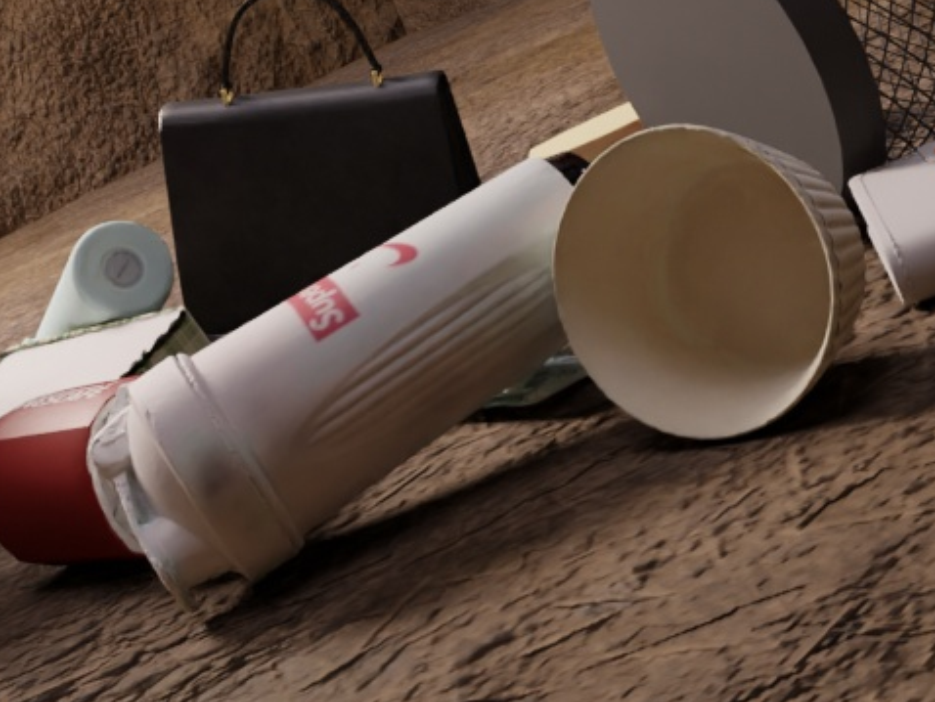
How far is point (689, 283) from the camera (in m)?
0.641
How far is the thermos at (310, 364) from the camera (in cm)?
73.3
